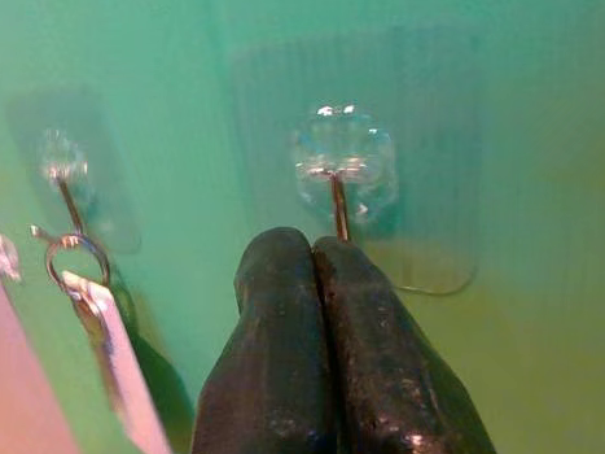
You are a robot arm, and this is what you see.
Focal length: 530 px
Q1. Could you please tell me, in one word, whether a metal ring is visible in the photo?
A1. Yes

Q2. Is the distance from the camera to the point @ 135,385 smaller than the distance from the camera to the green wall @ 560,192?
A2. no

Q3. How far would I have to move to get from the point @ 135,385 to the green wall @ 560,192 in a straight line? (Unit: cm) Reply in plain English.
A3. The distance from the point @ 135,385 to the green wall @ 560,192 is 15.5cm.

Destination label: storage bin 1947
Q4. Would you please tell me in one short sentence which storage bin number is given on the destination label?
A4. The storage bin number given is 1947.

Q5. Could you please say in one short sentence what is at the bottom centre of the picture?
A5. It is a pair of dark gripper fingers.

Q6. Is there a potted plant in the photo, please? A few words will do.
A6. No, there isn't one.

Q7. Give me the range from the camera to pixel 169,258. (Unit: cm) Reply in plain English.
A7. In camera coordinates, pixel 169,258 has a depth of 16.3cm.

